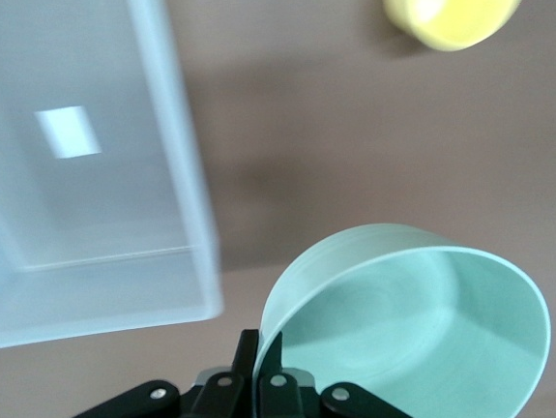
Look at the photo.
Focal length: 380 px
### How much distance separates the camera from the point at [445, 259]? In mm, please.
176

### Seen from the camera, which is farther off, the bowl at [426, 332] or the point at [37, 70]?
point at [37, 70]

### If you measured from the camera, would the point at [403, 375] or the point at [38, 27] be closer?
point at [403, 375]

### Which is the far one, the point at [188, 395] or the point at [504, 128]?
point at [504, 128]

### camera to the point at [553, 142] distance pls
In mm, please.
394

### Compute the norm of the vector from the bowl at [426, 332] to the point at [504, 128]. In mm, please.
291

